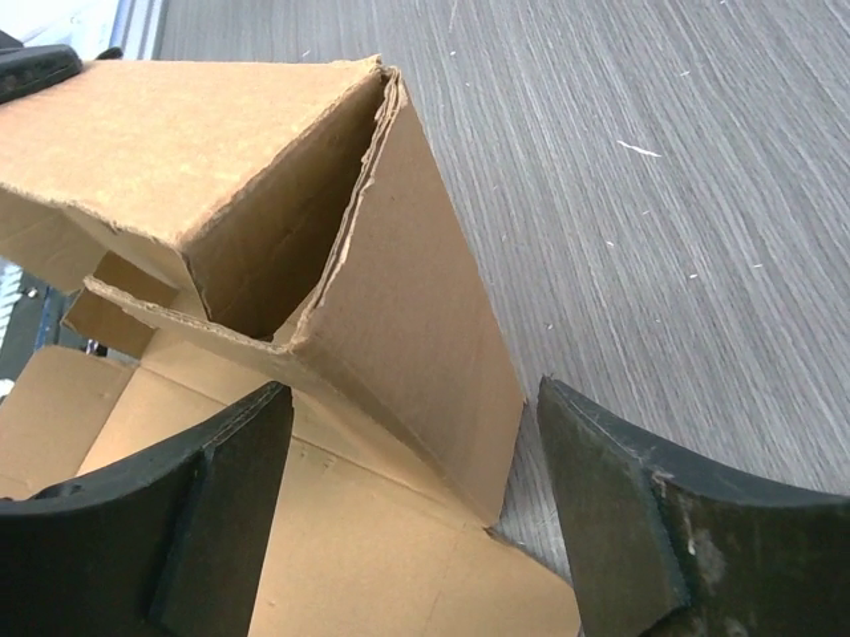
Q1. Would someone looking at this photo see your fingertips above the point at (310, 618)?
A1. Yes

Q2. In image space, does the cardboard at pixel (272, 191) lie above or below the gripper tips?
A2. Above

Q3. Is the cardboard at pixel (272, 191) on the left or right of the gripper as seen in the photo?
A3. Left

